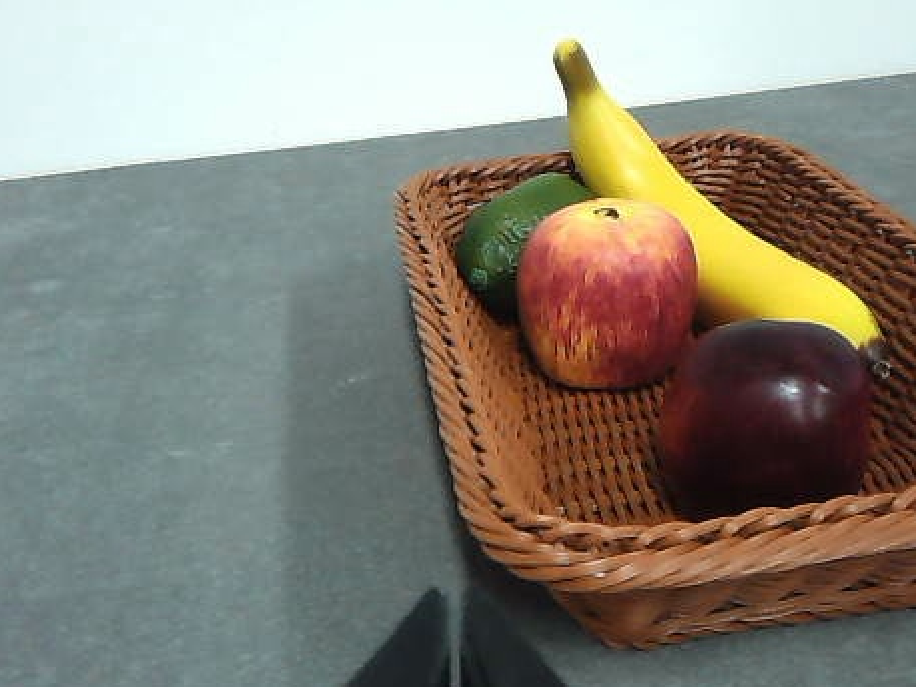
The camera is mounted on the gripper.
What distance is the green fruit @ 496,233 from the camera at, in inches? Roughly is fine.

Its depth is about 15in.

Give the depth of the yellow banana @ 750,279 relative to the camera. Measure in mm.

Looks like 354mm.

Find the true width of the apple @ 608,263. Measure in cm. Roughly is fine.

Around 7cm across.

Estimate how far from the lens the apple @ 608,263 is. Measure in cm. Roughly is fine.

The camera is 33cm from the apple @ 608,263.

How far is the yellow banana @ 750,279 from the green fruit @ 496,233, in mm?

Around 107mm.

